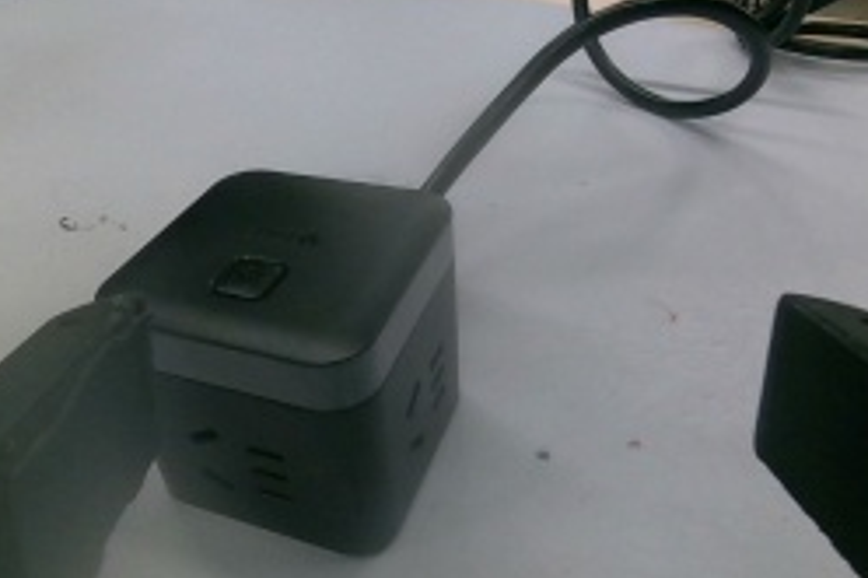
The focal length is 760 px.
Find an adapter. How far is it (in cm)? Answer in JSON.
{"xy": [292, 278], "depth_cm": 14.7}
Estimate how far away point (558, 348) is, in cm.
21.1
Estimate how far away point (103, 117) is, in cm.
36.4
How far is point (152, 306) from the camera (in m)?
0.145
